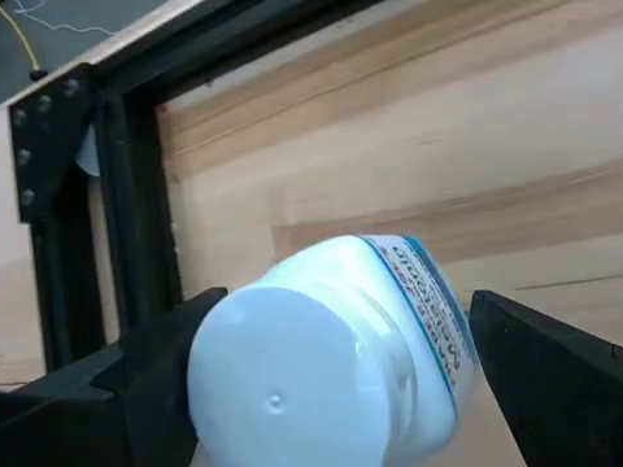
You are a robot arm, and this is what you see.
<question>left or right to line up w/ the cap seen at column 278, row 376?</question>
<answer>Should be left.</answer>
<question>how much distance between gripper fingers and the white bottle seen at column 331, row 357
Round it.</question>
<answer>I estimate 0.05m.</answer>
